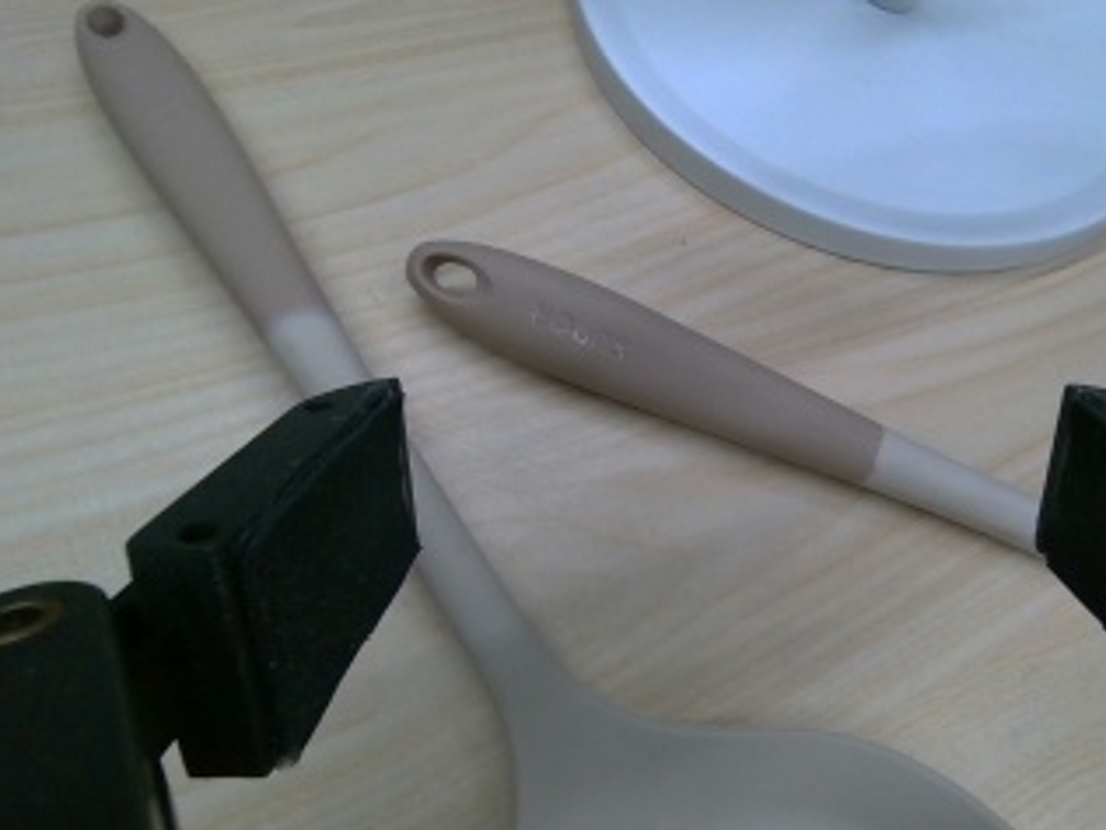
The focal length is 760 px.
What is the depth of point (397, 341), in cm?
18.3
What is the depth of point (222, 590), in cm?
6.4
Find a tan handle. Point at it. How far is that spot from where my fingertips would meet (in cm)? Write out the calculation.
Where the fingertips would meet: pixel (743, 464), depth ≈ 11.2 cm
Tan handle: pixel (544, 316), depth ≈ 17.2 cm
Ahead = object depth − fingertip depth = 17.2 − 11.2 = 6.0 cm
Right of the fingertips ≈ -3.9 cm
Down from the fingertips ≈ -3.0 cm
Distance = √(ahead² + right² + down²) = √(6.0² + (-3.9)² + (-3.0)²) = 7.8 cm
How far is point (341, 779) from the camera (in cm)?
14.3
